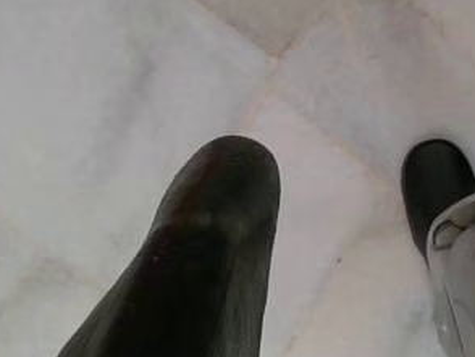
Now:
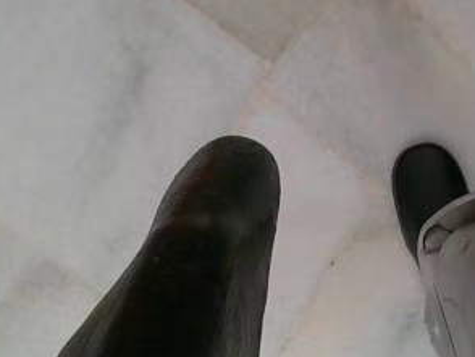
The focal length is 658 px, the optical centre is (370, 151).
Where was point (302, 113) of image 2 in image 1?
[309, 110]
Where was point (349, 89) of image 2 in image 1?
[356, 86]
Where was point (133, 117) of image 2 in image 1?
[140, 113]
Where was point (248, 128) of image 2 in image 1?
[253, 125]
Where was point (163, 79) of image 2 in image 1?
[171, 76]
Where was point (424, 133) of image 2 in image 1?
[432, 129]
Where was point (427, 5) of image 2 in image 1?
[433, 3]
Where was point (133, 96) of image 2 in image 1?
[140, 92]
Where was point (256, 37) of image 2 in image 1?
[263, 35]
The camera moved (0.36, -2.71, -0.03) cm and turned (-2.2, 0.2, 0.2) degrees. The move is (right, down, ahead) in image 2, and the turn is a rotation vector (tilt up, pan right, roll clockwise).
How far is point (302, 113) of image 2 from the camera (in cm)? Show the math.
Same point in image 1: (309, 110)
Lens distortion: small
Corrected for the turn = (309, 110) rotated by (2.2, -0.2, -0.2) degrees = (306, 85)
Disparity in y = 85 - 113 = -28 px
Pixels from centre = 85 - 151 = -66 px
Depth = (focal length * move down - pixels from centre * move ahead) / disparity = (658 * (-2.71) - (-66) * (-0.03)) / (-28) = (-1783.18 - 1.98) / (-28) = -1785.16 / (-28) = 63.8 cm
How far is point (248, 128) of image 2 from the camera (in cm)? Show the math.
Same point in image 1: (253, 125)
Lens distortion: small
Corrected for the turn = (253, 125) rotated by (2.2, -0.2, -0.2) degrees = (250, 100)
Disparity in y = 100 - 128 = -28 px
Pixels from centre = 100 - 151 = -51 px
Depth = (focal length * move down - pixels from centre * move ahead) / disparity = (658 * (-2.71) - (-51) * (-0.03)) / (-28) = (-1783.18 - 1.53) / (-28) = -1784.71 / (-28) = 63.7 cm
